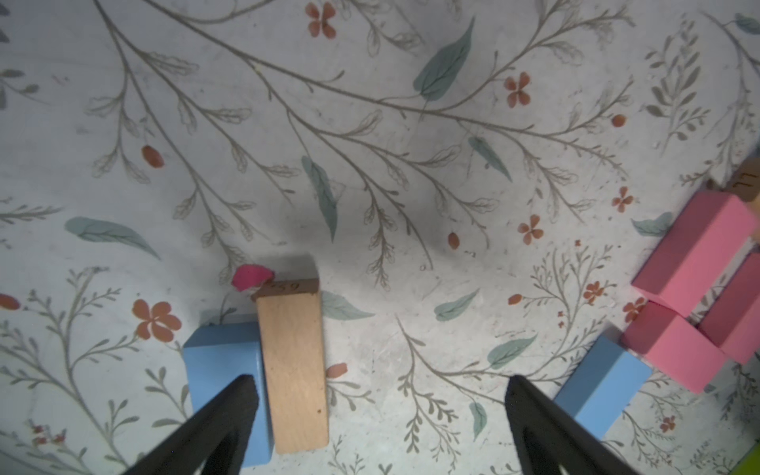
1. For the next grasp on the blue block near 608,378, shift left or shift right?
Pretty sure it's right.
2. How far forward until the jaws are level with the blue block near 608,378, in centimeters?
Still 3.6 centimeters.
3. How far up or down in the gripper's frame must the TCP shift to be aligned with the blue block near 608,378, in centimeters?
Move the gripper 4.5 centimeters down.
